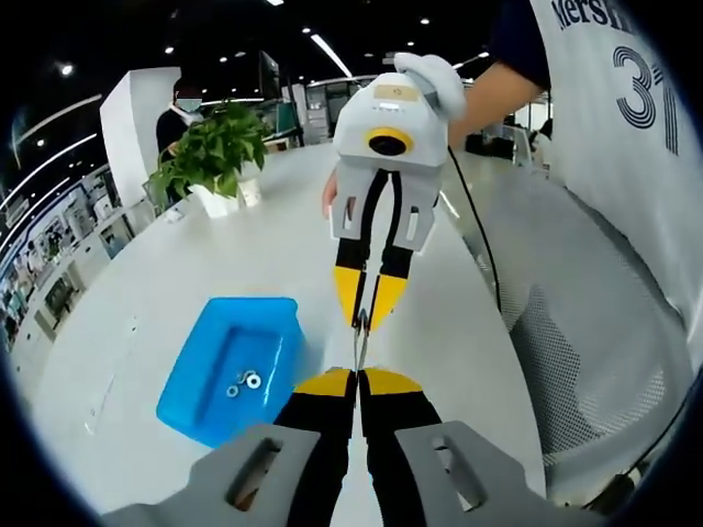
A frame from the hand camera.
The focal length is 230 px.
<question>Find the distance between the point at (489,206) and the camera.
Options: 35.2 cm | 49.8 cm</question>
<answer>35.2 cm</answer>
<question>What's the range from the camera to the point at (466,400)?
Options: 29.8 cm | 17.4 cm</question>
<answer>17.4 cm</answer>
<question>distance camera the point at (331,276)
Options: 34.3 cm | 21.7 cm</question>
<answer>34.3 cm</answer>
